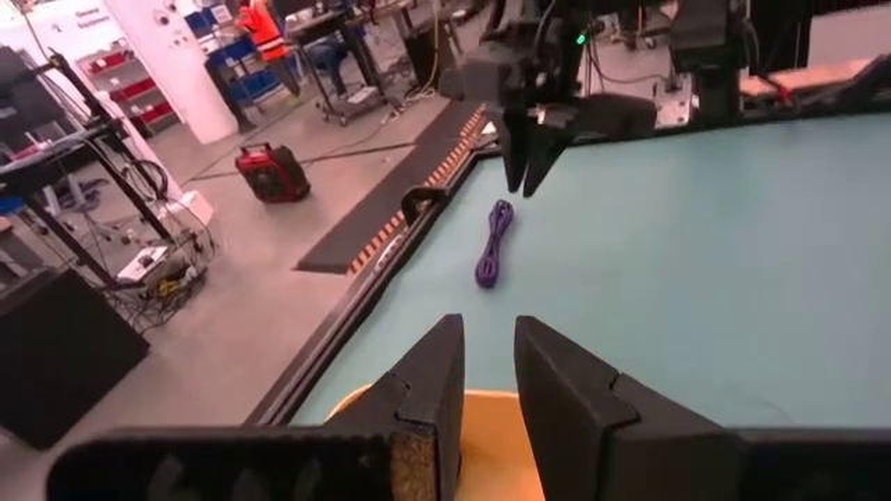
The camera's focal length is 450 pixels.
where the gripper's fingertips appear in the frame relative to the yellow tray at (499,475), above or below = Above
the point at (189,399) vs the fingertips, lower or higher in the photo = Lower
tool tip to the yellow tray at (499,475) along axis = 0.161 meters
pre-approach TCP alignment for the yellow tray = Right by 0.026 meters, then down by 0.212 meters
